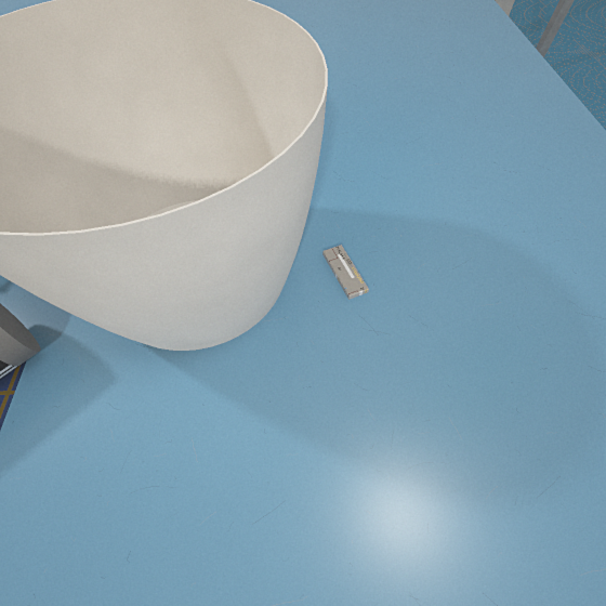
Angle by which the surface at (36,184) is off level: 81°
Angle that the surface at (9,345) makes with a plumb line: 15°
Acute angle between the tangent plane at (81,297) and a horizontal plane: 84°
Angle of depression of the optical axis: 59°
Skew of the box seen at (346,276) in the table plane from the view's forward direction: 23°
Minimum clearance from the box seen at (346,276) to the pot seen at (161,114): 3.0cm
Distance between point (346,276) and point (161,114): 20.0cm
